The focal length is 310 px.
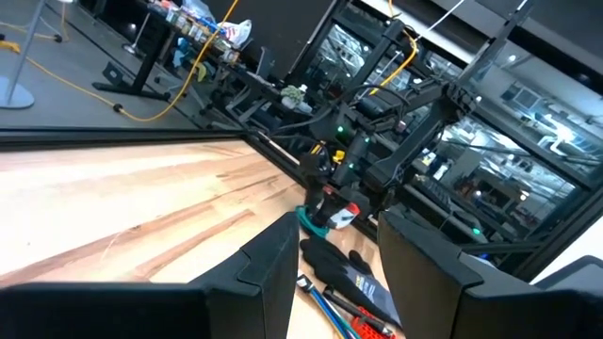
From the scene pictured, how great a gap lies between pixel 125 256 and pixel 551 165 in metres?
4.255

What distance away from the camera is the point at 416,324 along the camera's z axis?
0.075 meters

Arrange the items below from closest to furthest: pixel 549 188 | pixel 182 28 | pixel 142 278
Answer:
pixel 142 278
pixel 182 28
pixel 549 188

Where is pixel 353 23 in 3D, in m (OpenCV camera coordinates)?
(0.567, -1.719, 3.487)

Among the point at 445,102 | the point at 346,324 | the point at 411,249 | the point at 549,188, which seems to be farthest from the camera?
the point at 549,188

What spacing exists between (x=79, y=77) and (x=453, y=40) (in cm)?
339.5

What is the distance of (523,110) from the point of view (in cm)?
341.2

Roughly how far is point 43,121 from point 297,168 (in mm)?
1717

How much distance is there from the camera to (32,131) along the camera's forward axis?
13.41 inches

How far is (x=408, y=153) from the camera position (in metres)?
0.711

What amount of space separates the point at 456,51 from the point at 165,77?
10.460 ft

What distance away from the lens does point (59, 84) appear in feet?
7.108

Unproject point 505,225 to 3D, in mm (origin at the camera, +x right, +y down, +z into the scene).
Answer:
(2361, 621, 3553)

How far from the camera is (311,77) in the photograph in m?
3.619

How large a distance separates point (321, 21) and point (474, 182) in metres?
2.589

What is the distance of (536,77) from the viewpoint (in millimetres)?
3279

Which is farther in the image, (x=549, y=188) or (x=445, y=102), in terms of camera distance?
(x=549, y=188)

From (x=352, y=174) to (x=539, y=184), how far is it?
3831 millimetres

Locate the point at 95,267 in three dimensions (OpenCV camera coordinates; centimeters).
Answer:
(-18.5, 8.4, 26.7)

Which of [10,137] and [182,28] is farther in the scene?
[182,28]

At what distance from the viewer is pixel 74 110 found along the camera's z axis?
200.1cm

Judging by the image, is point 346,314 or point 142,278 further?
point 346,314

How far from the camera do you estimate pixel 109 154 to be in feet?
1.358
